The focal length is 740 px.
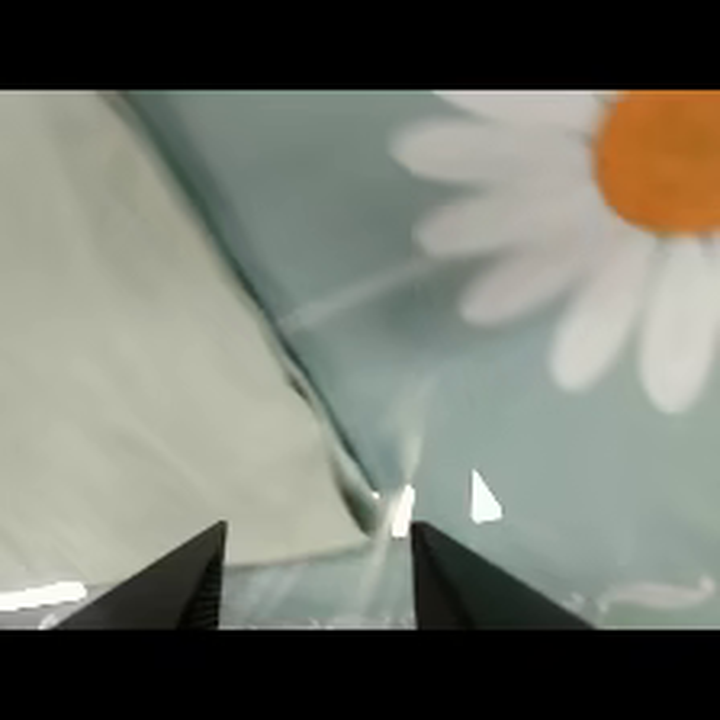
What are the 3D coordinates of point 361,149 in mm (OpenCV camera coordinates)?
(12, -60, 177)

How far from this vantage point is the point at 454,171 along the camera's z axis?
0.170m

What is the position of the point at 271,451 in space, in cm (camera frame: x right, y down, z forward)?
(-1.4, 1.8, 25.0)

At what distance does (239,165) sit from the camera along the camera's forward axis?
0.194 m

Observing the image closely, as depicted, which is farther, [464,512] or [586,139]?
[464,512]

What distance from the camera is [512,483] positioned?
0.215 metres

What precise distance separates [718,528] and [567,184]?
10.1 centimetres

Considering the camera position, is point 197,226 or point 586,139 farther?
point 197,226

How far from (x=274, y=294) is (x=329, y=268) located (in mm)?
21

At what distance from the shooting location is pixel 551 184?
6.36 inches

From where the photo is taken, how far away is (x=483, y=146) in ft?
0.537

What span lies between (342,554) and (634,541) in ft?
0.329

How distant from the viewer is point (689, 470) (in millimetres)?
188

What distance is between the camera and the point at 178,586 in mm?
149

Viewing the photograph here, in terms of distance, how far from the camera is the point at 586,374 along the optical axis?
0.605ft

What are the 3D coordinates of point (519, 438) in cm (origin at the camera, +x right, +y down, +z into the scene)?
(5.7, 1.1, 20.4)

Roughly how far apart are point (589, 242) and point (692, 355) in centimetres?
3.6

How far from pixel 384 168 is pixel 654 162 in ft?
0.193

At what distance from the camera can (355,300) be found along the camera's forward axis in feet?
0.663

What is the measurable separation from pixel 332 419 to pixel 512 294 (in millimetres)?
73
